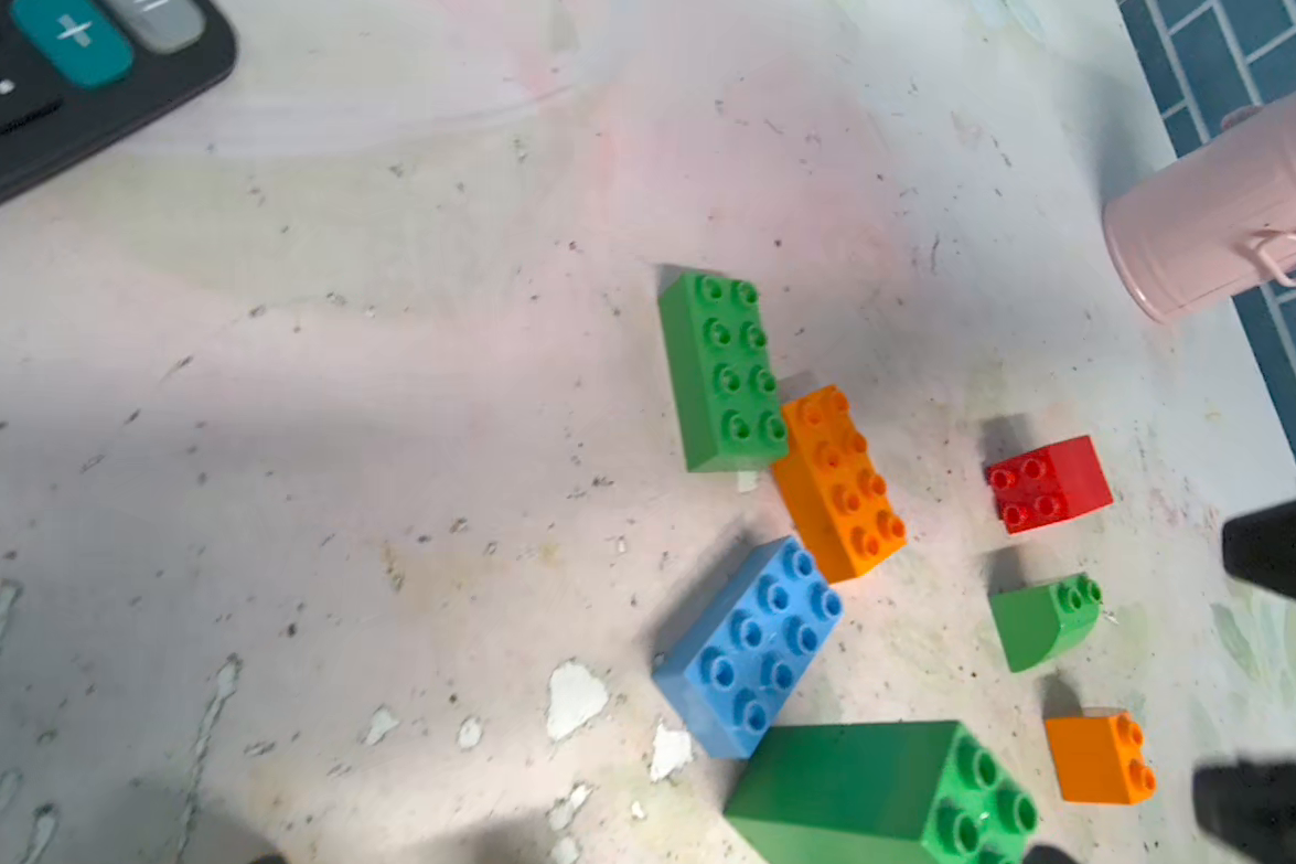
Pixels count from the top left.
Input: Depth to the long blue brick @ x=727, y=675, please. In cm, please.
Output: Roughly 21.8 cm from the viewpoint.
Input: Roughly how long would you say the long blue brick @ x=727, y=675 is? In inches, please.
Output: 2.5 in end to end.
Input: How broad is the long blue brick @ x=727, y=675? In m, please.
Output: I'd estimate 0.035 m.
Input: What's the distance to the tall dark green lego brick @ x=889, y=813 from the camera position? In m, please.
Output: 0.179 m or so.
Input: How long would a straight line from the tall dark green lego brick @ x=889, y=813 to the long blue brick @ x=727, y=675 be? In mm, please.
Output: ~56 mm
